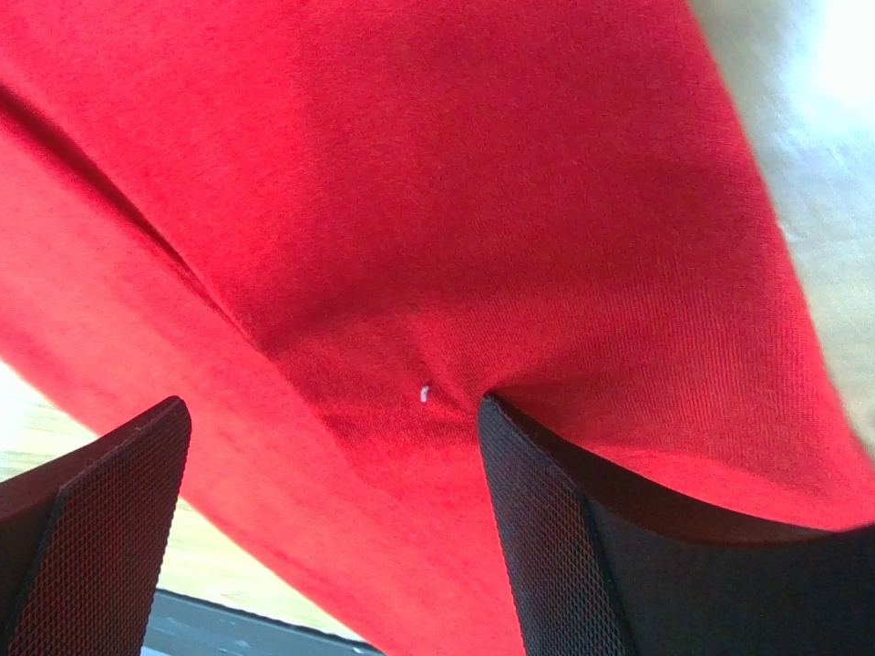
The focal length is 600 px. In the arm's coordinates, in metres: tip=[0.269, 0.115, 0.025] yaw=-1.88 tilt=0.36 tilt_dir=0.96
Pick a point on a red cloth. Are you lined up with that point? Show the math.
Red cloth: pixel (284, 210)
Where the gripper would land: (351, 375)
Gap right in the image ~ -0.015 m
Gap up in the image ~ 0.048 m
Image right, in the arm's axes = (cos(yaw), sin(yaw)) = (cos(-1.88), sin(-1.88)) = (-0.304, -0.953)
Image up, in the arm's axes = (-sin(yaw), cos(yaw)) = (0.953, -0.304)
Move = gap right * image right + gap up * image up = -0.015 * (-0.304, -0.953) + 0.048 * (0.953, -0.304) = (0.050, 0.000) m
Target = tip + move = (0.269, 0.115) + (0.050, 0.000) = (0.319, 0.115) m
Distance to move = sqrt(0.050**2 + 0.000**2) = 0.050 m
Lined up (within 0.02 m)? 0.050 >= 0.02, so no
